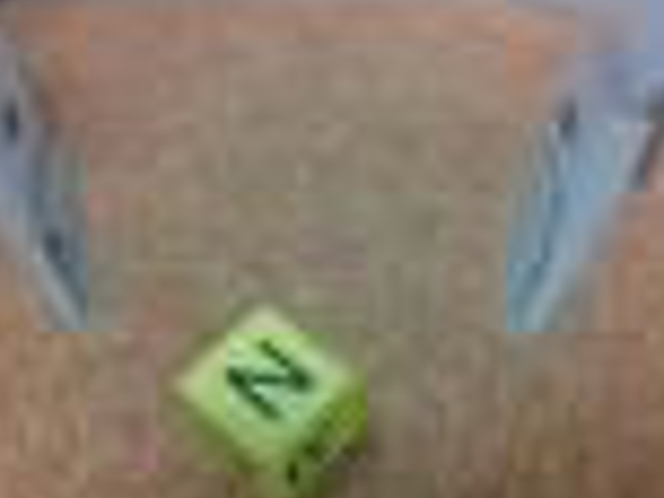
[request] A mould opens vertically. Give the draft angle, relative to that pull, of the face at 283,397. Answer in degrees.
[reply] 89 deg.
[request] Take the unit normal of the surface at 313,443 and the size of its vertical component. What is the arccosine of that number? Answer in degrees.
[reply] 90 deg.
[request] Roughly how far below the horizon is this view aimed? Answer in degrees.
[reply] 54 deg.
